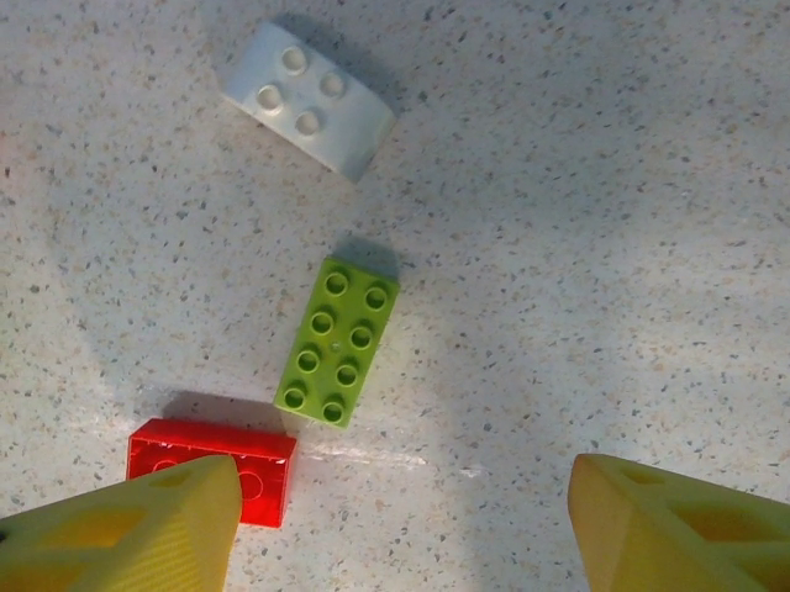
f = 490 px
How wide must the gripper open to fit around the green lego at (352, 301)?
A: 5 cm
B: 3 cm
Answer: B
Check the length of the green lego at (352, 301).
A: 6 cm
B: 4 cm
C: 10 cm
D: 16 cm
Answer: A
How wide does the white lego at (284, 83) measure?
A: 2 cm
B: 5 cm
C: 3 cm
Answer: C
